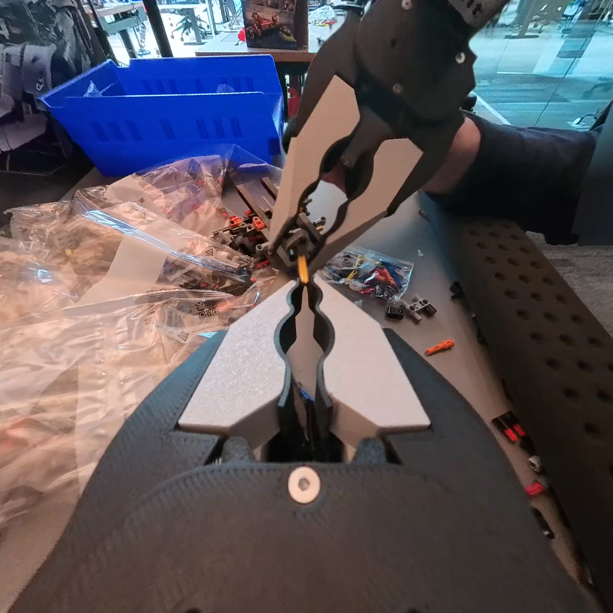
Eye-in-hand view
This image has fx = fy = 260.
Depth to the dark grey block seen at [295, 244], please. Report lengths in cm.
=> 14.9 centimetres
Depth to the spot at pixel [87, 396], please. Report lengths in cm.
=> 15.7 centimetres
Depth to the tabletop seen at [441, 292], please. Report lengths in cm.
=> 25.7 centimetres
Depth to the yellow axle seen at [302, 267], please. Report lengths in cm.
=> 14.6 centimetres
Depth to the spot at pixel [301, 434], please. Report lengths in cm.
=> 17.0 centimetres
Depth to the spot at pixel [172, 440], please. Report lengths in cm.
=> 6.0 centimetres
